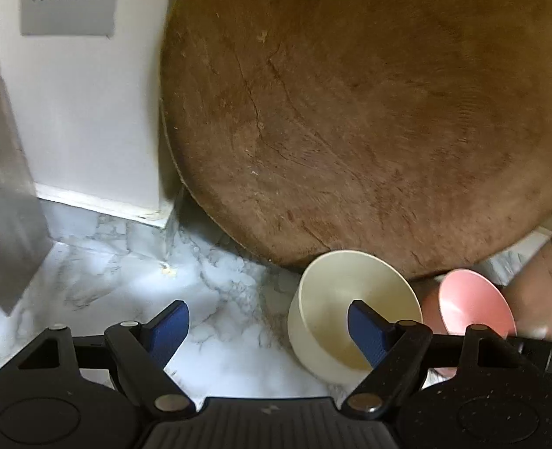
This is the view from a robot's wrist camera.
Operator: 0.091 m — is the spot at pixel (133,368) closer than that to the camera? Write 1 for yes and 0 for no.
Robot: 1
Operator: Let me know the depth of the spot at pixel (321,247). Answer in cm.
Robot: 28.0 cm, roughly.
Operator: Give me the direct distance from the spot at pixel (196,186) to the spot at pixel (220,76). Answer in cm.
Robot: Around 8.5 cm.
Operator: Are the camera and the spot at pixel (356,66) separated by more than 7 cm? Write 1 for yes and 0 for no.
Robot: 1
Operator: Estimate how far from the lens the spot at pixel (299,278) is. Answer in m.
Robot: 0.321 m.
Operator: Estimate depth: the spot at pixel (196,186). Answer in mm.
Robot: Its depth is about 221 mm.
